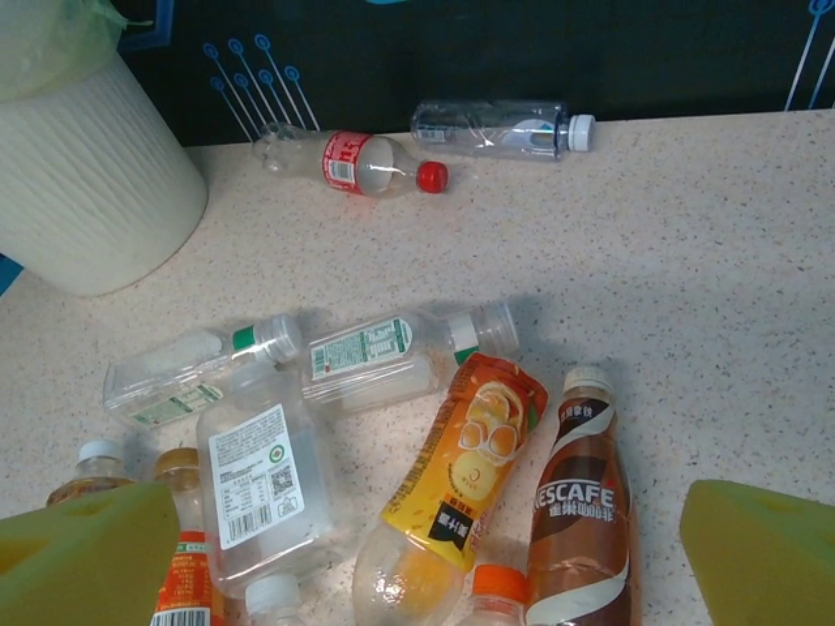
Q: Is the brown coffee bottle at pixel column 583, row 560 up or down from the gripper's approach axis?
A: down
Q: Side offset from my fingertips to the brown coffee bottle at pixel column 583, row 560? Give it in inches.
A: right 3.2 inches
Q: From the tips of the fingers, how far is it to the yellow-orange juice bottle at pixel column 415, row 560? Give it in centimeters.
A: 21.4 centimeters
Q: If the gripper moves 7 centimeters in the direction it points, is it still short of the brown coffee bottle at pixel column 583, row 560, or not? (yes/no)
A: yes
